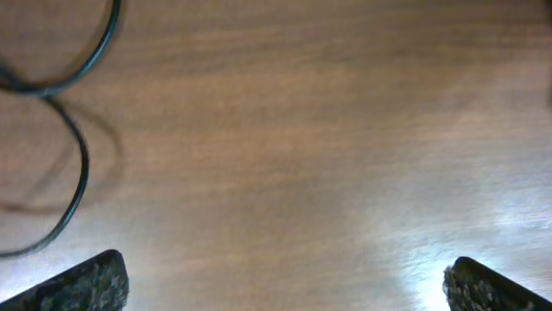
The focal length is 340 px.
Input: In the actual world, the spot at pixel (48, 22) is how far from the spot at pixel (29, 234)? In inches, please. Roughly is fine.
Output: 7 inches
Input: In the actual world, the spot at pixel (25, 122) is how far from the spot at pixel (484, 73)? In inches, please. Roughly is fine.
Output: 16 inches
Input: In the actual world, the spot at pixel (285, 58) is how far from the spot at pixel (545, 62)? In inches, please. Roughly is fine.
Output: 10 inches
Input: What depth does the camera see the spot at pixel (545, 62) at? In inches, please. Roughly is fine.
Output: 12 inches
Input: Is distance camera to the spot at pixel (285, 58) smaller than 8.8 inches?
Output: No
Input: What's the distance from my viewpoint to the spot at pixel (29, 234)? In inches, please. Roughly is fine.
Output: 12 inches
